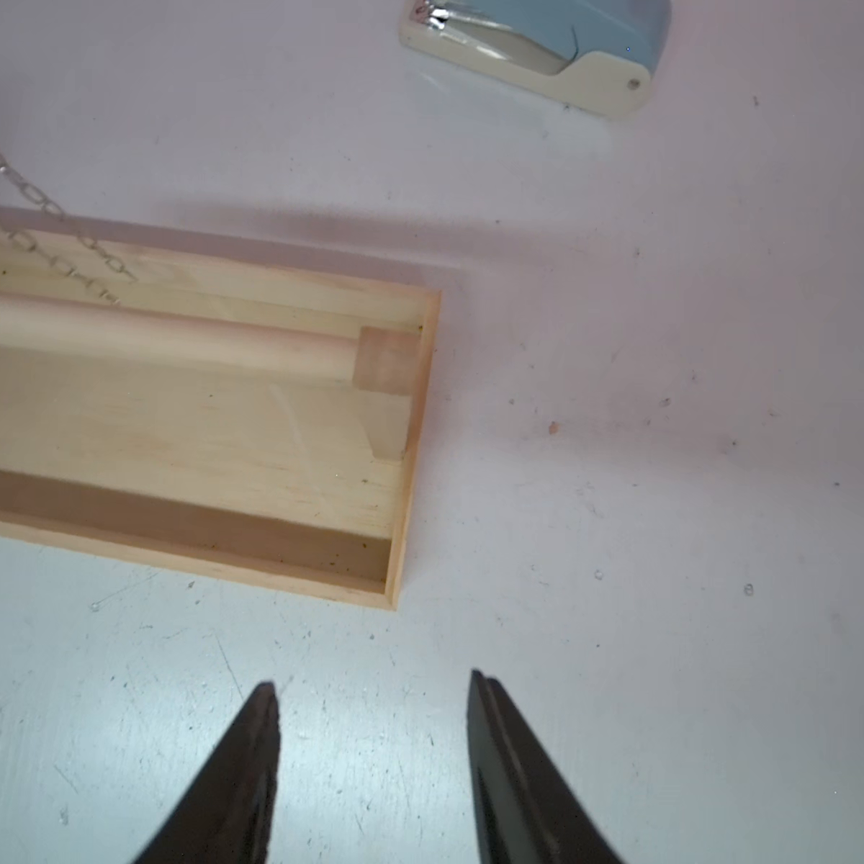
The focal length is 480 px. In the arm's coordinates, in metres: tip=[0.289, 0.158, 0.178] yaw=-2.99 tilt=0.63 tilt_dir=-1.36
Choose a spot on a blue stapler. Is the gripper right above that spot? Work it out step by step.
Blue stapler: at (579, 52)
Where the gripper would land: (395, 596)
Offset right in the picture: about 0.101 m
Offset up in the picture: about 0.273 m
Picture right, in the arm's axes = (cos(yaw), sin(yaw)) = (cos(-2.99), sin(-2.99)) = (-0.989, -0.151)
Picture up, in the arm's axes = (-sin(yaw), cos(yaw)) = (0.151, -0.989)
Move = offset right * picture right + offset up * picture up = 0.101 * (-0.989, -0.151) + 0.273 * (0.151, -0.989) = (-0.059, -0.285) m
New position = tip + move = (0.289, 0.158) + (-0.059, -0.285) = (0.230, -0.127) m
Distance to move = sqrt((-0.059)^2 + (-0.285)^2) = 0.291 m
Lined up (within 0.02 m)? 0.291 >= 0.02, so no
